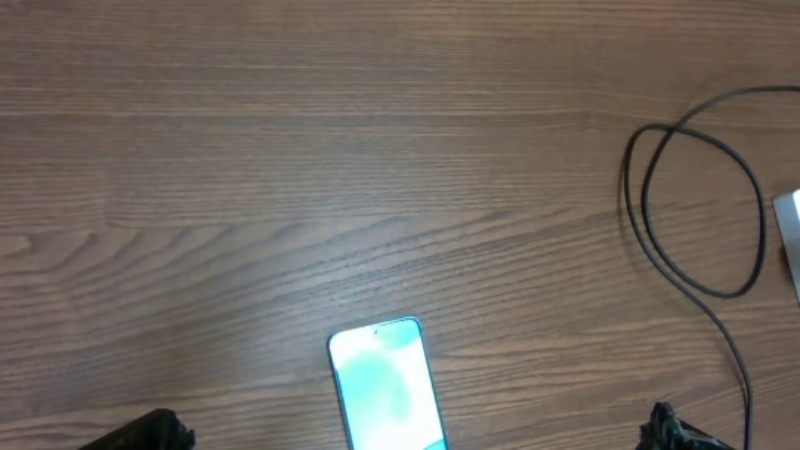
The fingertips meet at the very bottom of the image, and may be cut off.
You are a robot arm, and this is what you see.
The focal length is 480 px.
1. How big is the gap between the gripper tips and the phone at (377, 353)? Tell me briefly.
Approximately 11.4in.
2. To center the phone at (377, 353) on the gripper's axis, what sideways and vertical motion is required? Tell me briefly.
Move 1.3in to the left and 6.1in down.
